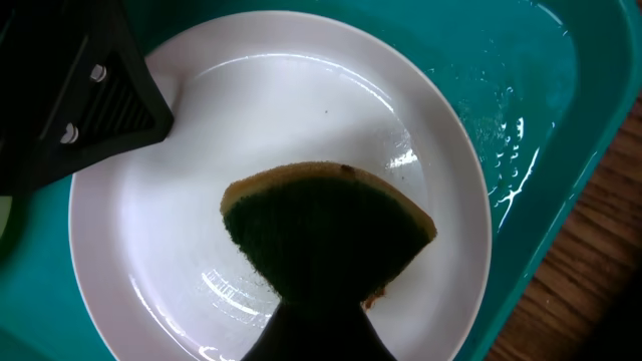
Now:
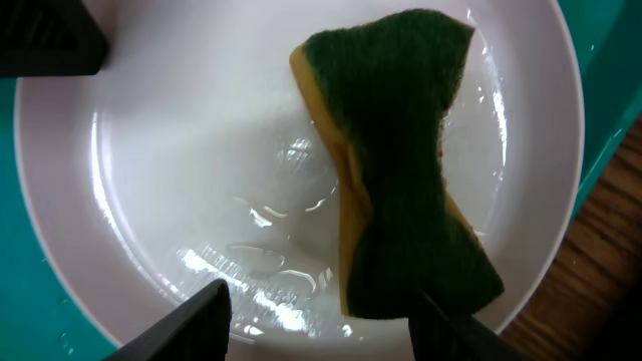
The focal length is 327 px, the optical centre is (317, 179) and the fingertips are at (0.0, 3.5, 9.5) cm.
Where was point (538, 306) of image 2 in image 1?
[518, 339]
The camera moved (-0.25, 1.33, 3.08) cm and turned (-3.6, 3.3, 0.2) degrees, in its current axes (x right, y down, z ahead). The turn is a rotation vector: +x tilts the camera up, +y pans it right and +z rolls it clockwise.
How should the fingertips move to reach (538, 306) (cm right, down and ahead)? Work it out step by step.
Same point in image 1: (518, 339)
Lens distortion: small
Corrected for the turn = (518, 339) rotated by (3.6, -3.3, -0.2) degrees = (488, 309)
Shift in x = 488 − 538 = -50 px
Pixels from centre = 488 − 317 = 171 px
Depth = (focal length × move right − pixels from centre × move ahead) / shift = (327 × (-0.25) − 171 × 3.08) / (-50) = (-81.75 − 526.68) / (-50) = -608.43 / (-50) = 12.2 cm
Right of the camera = (x − centre x) × depth / focal length = (538 − 317) × 12.2 / 327 = 8.2 cm
Down from the camera = (y − centre y) × depth / focal length = (306 − 179) × 12.2 / 327 = 4.7 cm
Offset = (right, down, depth) − fingertips = (8.2, 4.7, 12.2) − (0.0, 3.5, 9.5) = (8.2, 1.2, 2.7) cm
Between the fingers? no
